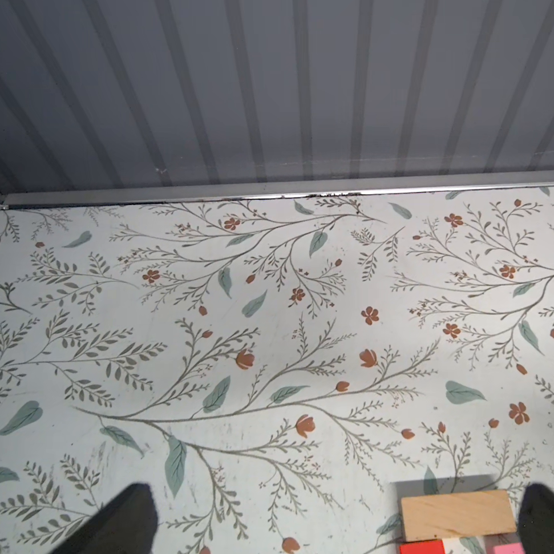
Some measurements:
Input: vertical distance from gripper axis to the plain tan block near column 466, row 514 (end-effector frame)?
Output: Should be 159 mm down.
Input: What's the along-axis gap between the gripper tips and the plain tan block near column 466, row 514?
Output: Close to 103 mm.
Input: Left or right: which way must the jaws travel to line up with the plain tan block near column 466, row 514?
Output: Right, no doubt.
